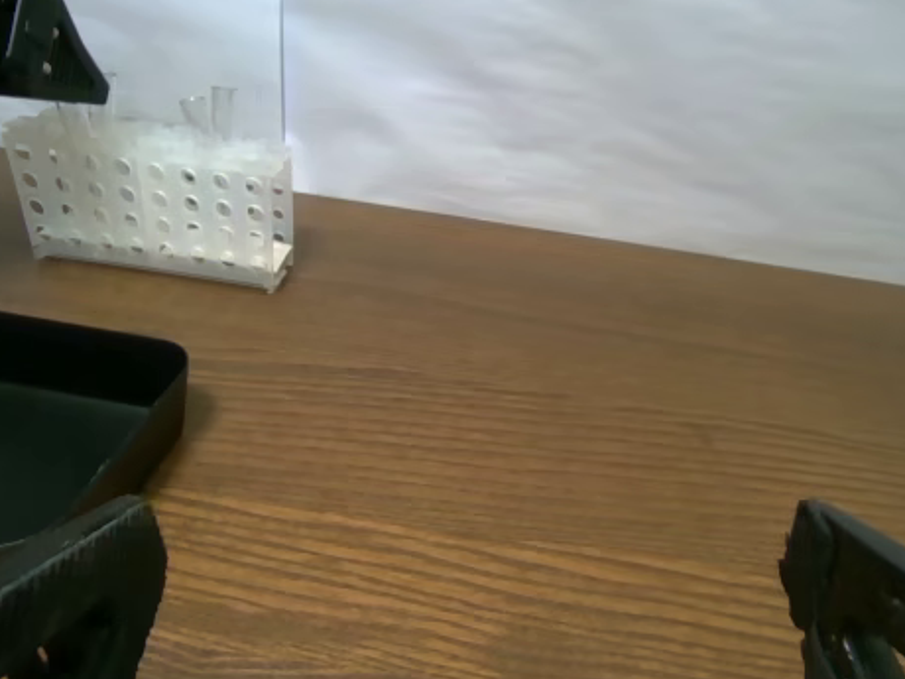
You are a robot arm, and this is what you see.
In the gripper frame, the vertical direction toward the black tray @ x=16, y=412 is down.
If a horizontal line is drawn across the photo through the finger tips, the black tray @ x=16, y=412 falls above it.
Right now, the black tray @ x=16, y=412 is 33.4 centimetres from the gripper tips.
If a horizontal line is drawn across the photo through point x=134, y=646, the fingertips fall above it.
